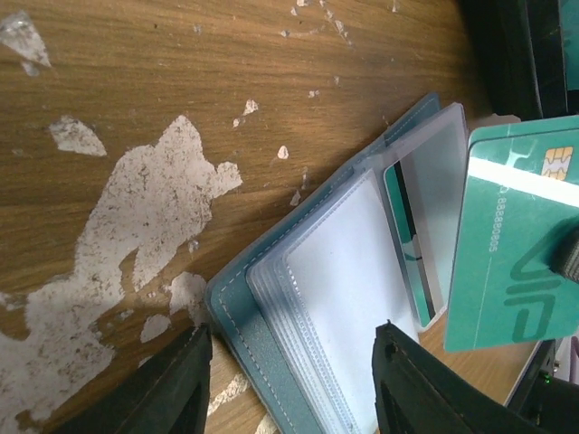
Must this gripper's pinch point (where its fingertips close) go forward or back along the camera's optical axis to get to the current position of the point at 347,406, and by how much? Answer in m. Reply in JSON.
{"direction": "forward", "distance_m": 0.031}

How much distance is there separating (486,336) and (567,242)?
4.5 centimetres

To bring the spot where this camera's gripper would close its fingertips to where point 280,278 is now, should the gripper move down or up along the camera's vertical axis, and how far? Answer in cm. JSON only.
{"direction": "up", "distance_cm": 1.8}

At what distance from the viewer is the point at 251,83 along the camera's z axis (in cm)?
10.3

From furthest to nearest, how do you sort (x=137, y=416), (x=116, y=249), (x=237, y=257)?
(x=237, y=257), (x=116, y=249), (x=137, y=416)

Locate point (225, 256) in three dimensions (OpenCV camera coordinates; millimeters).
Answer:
(-18, 10, 102)

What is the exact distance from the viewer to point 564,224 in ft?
0.383

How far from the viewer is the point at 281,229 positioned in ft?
0.353

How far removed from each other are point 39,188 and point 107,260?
2.0cm

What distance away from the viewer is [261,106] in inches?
4.20

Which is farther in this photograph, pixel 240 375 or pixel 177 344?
pixel 240 375

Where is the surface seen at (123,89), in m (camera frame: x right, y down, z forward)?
(-0.037, -0.029, 0.079)

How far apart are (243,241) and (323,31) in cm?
7.8

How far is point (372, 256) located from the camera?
0.422ft

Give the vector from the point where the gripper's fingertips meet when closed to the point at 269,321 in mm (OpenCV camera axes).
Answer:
(-6, -6, 5)

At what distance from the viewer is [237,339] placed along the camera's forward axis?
0.318 feet

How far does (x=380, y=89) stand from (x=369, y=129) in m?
0.019

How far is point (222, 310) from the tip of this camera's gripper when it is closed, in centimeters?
2.1

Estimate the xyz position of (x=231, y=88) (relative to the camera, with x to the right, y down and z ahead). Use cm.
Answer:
(-1.6, -3.7, 9.9)

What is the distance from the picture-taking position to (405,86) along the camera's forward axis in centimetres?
16.4

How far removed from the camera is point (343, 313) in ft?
0.391

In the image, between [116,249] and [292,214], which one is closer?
[116,249]

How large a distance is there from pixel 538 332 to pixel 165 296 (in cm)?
14.0

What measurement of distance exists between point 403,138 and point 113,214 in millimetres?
114

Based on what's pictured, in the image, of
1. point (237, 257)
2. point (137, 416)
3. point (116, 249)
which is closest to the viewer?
point (137, 416)

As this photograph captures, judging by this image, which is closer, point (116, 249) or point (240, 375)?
point (116, 249)

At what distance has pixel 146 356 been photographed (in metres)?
0.088
